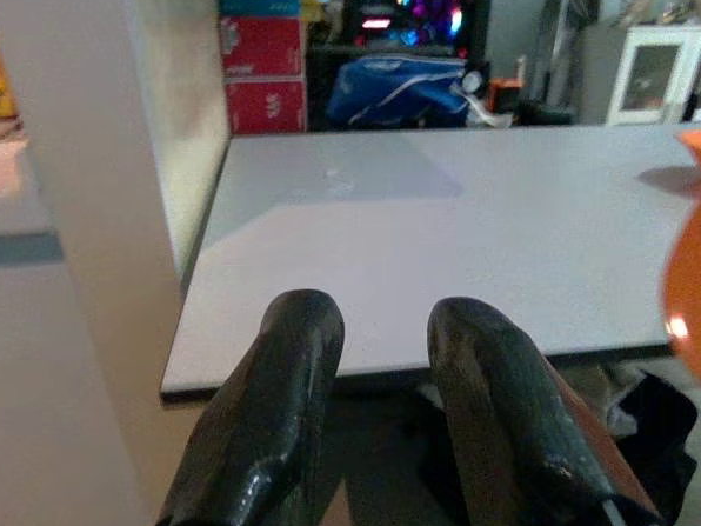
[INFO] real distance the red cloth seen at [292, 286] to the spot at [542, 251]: can't see any red cloth
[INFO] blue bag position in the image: [402, 84]
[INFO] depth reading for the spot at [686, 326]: 255 millimeters
